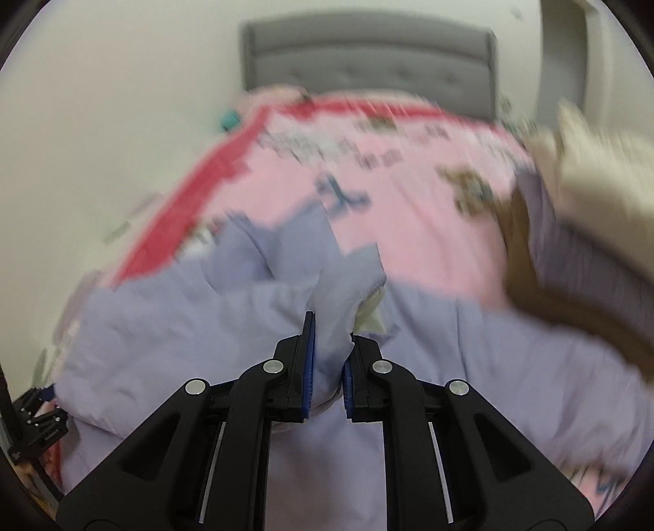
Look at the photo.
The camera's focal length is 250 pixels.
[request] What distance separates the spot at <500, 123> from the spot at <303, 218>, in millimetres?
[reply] 1774 mm.
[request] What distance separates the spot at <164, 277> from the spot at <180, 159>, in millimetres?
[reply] 785 mm.
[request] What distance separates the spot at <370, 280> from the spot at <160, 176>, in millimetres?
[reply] 936 mm.
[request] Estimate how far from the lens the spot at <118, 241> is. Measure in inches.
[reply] 20.1 in.
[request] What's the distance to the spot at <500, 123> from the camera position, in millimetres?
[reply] 1231 mm.
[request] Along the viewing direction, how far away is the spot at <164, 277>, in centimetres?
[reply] 29.2 cm.
